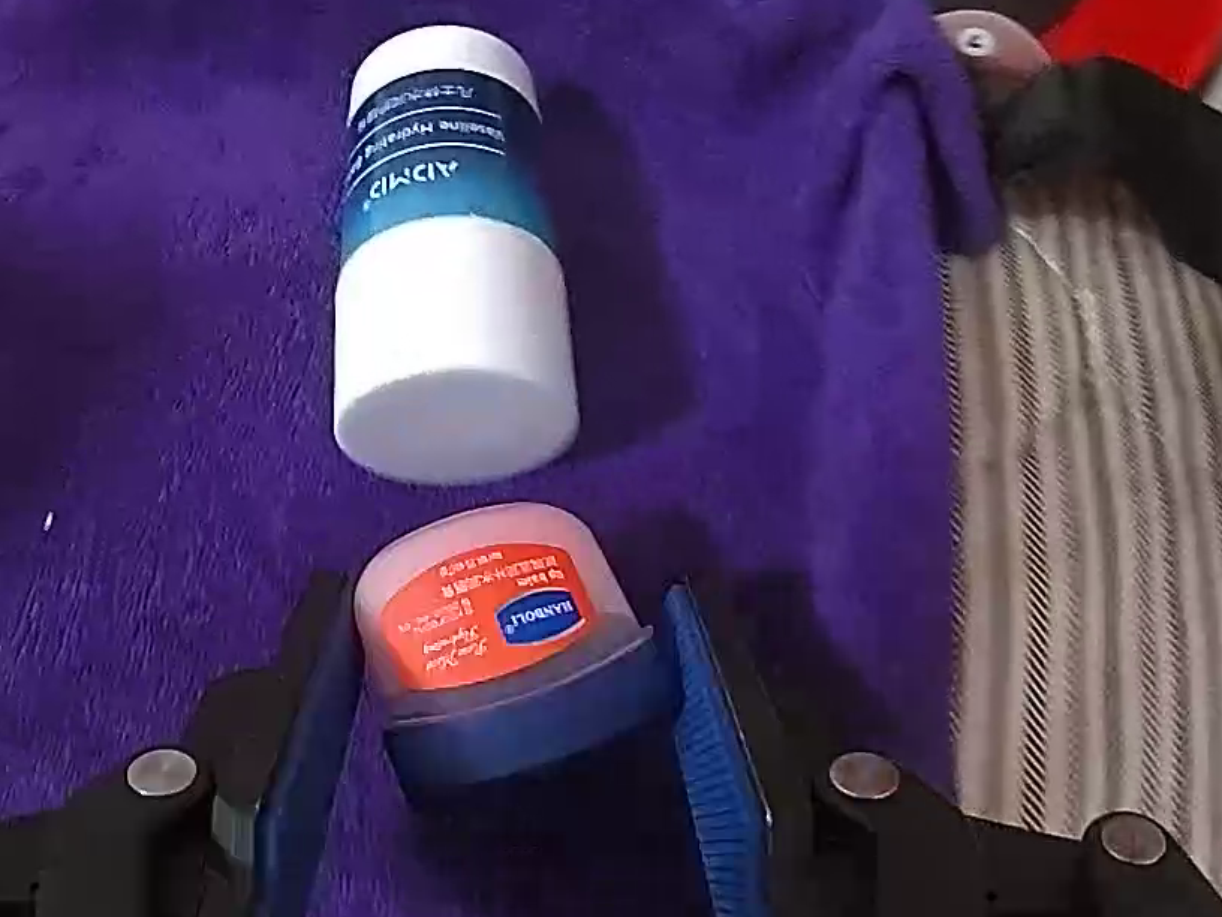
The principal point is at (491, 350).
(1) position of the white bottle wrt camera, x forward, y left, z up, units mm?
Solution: (123, 8, -3)
